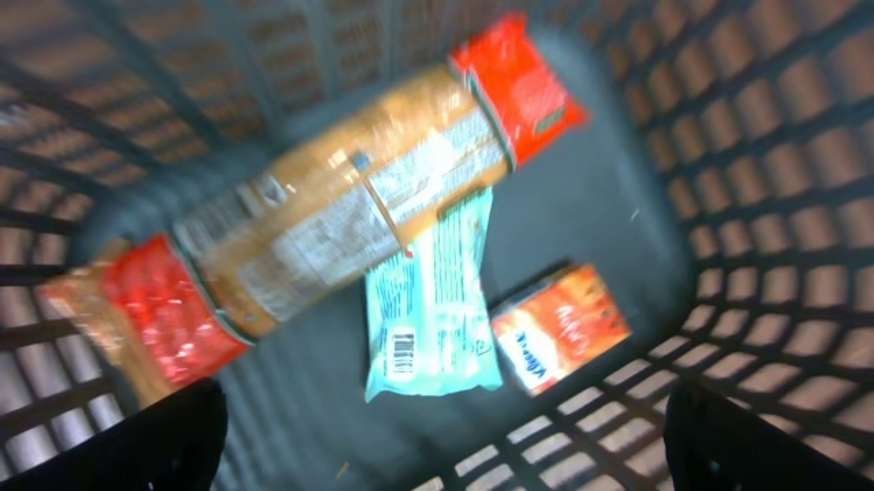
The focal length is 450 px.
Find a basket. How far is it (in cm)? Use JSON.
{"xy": [705, 192], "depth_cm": 27.4}
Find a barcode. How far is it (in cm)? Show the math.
Position in the image: (402, 343)
Endpoints: (401, 328), (401, 381)
Size in pixels = 381 - 328 = 53 px
Real size ≈ 3.1 cm
Distance = focal length * real size / size in pixels = 450 * 3.1 / 53 = 26.3 cm
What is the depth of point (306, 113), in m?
0.265
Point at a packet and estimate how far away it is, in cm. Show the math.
Position in the image: (429, 332)
Endpoints: (367, 299), (481, 293)
Size in pixels = sqrt((481 - 367)^2 + (299 - 293)^2) = 114 px
Real size ≈ 6.8 cm
Distance = focal length * real size / size in pixels = 450 * 6.8 / 114 = 26.8 cm
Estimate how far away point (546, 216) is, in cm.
30.3
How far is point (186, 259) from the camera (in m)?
0.227
